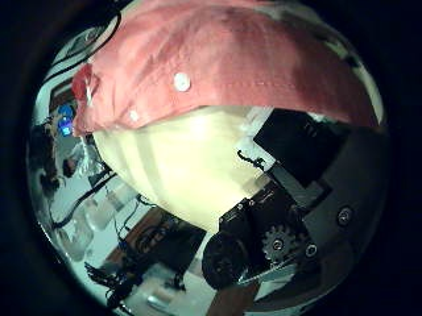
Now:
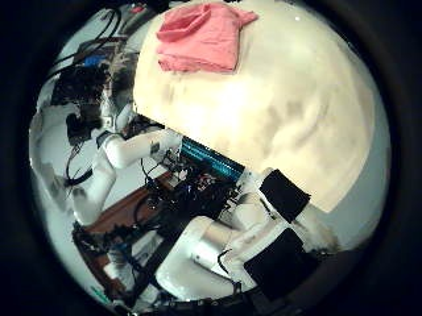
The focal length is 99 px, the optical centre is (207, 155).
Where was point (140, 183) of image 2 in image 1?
[141, 213]
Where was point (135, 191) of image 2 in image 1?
[138, 222]
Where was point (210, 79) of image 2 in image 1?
[117, 137]
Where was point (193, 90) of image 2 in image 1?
[116, 149]
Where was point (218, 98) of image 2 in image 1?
[131, 159]
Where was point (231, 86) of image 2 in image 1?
[131, 144]
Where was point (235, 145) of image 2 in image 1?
[173, 207]
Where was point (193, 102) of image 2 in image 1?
[122, 162]
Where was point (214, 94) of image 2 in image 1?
[127, 154]
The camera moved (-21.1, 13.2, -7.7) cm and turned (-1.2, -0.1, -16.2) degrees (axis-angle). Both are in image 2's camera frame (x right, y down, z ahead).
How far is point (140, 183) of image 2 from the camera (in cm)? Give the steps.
In image 1: (141, 213)
Lens distortion: too large to triangulate
Depth ≈ 139.3 cm
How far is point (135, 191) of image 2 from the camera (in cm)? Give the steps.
In image 1: (138, 222)
Lens distortion: too large to triangulate
Depth ≈ 124.1 cm
